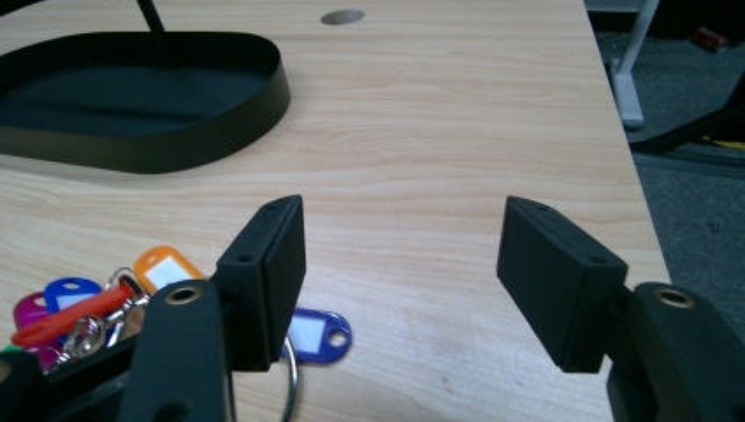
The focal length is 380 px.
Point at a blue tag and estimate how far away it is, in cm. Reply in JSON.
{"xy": [318, 333], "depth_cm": 15.3}
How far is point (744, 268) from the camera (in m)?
0.89
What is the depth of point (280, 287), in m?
0.08
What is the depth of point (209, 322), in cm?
6.1
